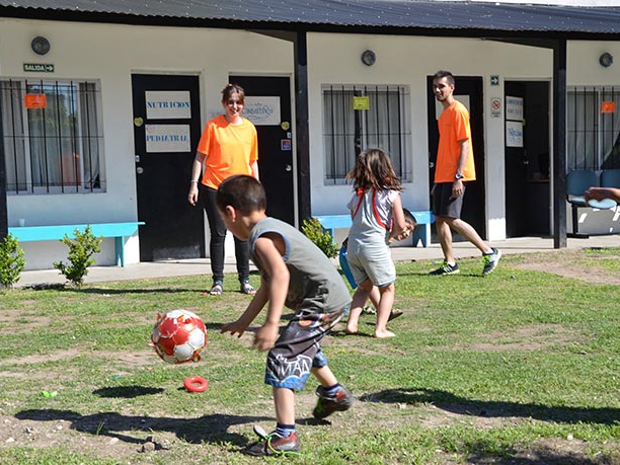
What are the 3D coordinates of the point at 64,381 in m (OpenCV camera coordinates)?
(-1.52, 0.92, 5.45)

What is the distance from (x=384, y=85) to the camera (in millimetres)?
12881

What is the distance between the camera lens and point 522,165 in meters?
14.0

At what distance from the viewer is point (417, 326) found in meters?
7.03

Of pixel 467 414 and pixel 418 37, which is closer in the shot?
pixel 467 414

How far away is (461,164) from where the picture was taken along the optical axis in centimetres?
933

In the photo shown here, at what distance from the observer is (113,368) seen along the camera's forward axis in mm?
5782

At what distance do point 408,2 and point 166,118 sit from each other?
3.90 m

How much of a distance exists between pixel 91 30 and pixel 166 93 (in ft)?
4.04

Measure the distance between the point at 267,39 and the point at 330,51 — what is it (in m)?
0.96

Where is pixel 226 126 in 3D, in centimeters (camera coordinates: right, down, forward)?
(-80, -101, 841)

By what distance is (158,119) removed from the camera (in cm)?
1162

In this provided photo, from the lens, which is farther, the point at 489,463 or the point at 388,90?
the point at 388,90

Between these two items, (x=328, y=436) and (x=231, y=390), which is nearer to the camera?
(x=328, y=436)

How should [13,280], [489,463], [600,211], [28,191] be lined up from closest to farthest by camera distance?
[489,463] < [13,280] < [28,191] < [600,211]

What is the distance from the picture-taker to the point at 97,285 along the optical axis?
968 cm

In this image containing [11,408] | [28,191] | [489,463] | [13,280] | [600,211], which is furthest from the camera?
[600,211]

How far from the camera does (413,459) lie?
4010 mm

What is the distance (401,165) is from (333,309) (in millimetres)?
9063

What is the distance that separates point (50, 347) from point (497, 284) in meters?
4.69

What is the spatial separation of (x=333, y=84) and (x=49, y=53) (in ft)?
12.9

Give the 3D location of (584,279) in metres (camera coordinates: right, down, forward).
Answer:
(2.92, 0.50, 9.43)

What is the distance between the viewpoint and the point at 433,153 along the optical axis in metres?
13.2
